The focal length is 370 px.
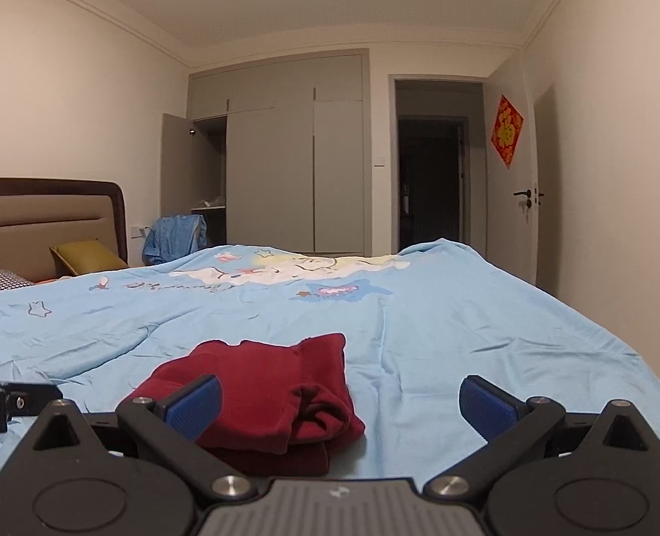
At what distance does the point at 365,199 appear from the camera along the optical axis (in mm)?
3015

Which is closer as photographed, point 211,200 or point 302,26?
point 302,26

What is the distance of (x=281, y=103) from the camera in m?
3.04

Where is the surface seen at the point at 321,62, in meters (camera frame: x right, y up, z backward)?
(-0.086, 1.828, -2.936)

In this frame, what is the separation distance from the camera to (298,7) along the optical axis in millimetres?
2544

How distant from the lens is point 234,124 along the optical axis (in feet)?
10.28

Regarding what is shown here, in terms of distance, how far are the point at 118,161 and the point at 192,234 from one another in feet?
2.79

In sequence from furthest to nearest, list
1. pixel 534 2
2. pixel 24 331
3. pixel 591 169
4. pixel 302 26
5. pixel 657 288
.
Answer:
pixel 302 26 > pixel 534 2 > pixel 591 169 > pixel 657 288 > pixel 24 331

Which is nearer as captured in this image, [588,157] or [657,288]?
[657,288]

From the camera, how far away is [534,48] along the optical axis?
7.539ft

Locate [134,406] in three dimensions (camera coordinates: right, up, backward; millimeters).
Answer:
(-50, -34, -79)

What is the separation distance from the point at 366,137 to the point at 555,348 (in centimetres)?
275.2

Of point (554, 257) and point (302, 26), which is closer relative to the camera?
point (554, 257)

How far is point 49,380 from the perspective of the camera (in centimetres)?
38.0

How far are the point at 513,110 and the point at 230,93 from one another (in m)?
2.43

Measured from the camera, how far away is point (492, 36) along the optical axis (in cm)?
261.4

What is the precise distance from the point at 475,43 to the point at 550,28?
805mm

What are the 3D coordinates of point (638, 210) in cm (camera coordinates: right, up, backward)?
(150.9, 31.2, -134.4)

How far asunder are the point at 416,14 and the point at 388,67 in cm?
56.4

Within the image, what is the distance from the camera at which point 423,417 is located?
14.26 inches

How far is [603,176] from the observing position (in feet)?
5.42

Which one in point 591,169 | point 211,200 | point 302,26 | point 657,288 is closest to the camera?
point 657,288

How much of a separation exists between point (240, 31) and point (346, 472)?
142.95 inches
